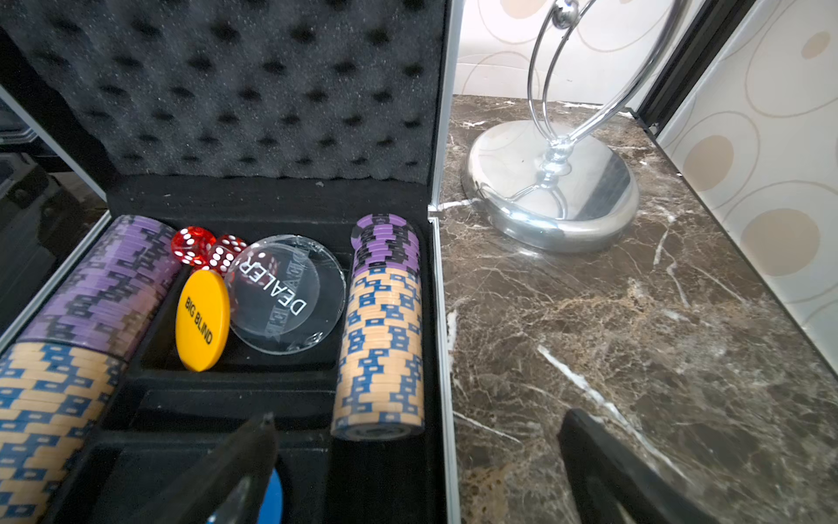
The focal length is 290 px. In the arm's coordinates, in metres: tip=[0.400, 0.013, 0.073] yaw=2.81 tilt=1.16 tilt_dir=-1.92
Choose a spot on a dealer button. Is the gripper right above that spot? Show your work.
Dealer button: pixel (285, 292)
Where the gripper would land: (413, 453)
Gap right in the image ~ -0.074 m
Gap up in the image ~ 0.072 m
Image right, in the arm's axes = (cos(yaw), sin(yaw)) = (cos(2.81), sin(2.81)) = (-0.946, 0.326)
Image up, in the arm's axes = (-sin(yaw), cos(yaw)) = (-0.326, -0.946)
Move = gap right * image right + gap up * image up = -0.074 * (-0.946, 0.326) + 0.072 * (-0.326, -0.946) = (0.047, -0.092) m
New position = tip + move = (0.400, 0.013) + (0.047, -0.092) = (0.447, -0.079) m
Distance to move = sqrt(0.047**2 + (-0.092)**2) = 0.103 m
Lined up (within 0.02 m)? 0.103 >= 0.02, so no
